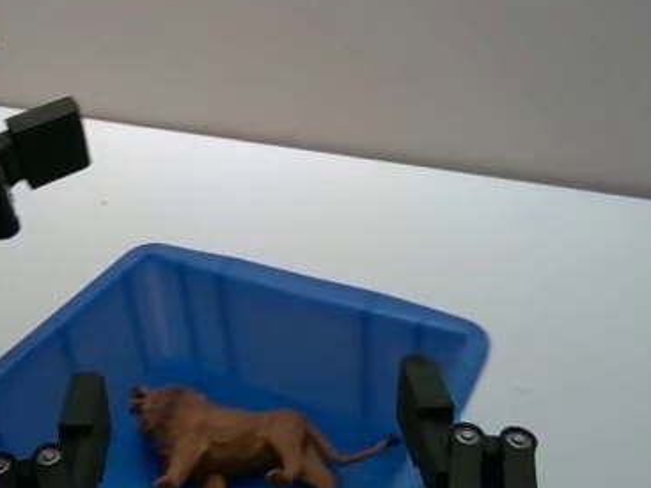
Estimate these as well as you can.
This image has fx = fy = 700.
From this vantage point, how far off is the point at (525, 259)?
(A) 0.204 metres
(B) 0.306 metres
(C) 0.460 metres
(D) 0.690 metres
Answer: C
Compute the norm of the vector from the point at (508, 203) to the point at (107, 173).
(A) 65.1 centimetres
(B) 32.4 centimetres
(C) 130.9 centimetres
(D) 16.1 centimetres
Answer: B
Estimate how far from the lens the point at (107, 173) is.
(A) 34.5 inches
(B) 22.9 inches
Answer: B
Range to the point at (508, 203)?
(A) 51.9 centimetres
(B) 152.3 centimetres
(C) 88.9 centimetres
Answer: A
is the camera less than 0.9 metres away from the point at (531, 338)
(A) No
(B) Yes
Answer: B
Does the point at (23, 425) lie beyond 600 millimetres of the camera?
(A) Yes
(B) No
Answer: B
